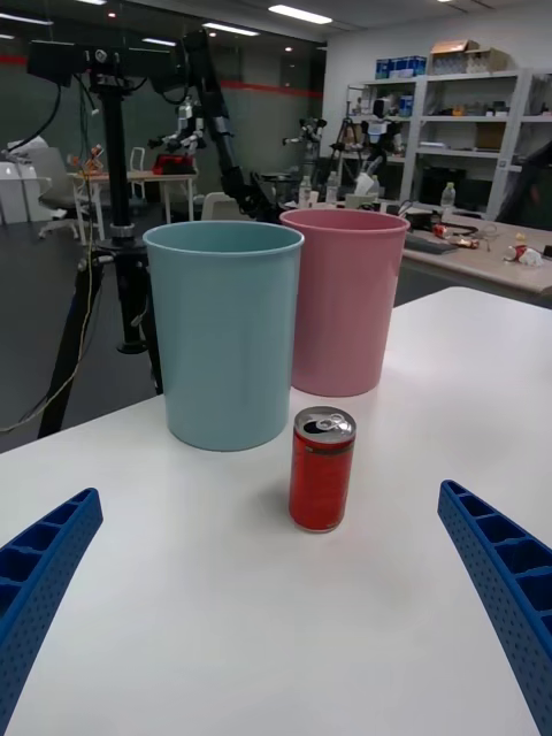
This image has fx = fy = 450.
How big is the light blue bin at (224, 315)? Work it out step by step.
Real size ≈ 26.5 cm
Opposite edges: (223, 222), (223, 450)
Apparent size = 450 − 222 = 228 px
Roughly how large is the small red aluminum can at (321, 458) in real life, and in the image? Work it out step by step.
Real size ≈ 11.2 cm
Opposite edges: (315, 532), (327, 406)
Apparent size = √((327 − 315)² + (532 − 406)²) = 127 px
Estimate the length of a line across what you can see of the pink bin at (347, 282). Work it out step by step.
Real size ≈ 26.3 cm
Opposite edges: (344, 211), (344, 396)
Apparent size = 396 − 211 = 185 px
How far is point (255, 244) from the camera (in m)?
0.530
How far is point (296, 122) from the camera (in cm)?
776.7
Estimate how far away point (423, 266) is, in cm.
174.6
